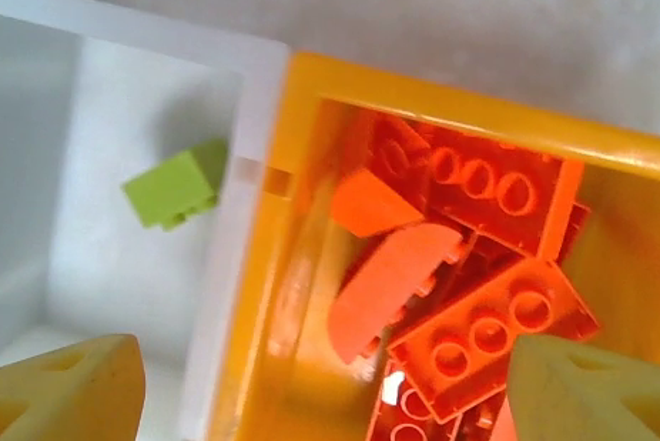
The gripper tips — how far from the lime green lego located at (x=177, y=190) in centimetres? Answer in JSON.

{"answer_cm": 12.5}

Measured only along the gripper's pointing direction, how far away from the fingertips is the white bin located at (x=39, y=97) in centimetres? Answer in JSON.

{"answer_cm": 14.5}

Do we move right or left to line up with the white bin? Answer in JSON.

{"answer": "left"}

